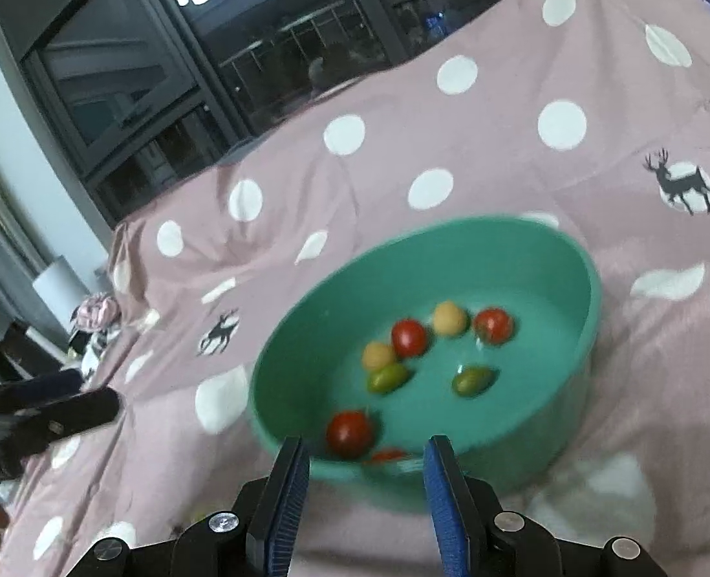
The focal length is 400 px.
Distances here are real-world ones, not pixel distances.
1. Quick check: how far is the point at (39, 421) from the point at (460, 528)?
~6.6 inches
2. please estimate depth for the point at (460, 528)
~2.8 inches
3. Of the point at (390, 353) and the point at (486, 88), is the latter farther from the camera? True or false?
True
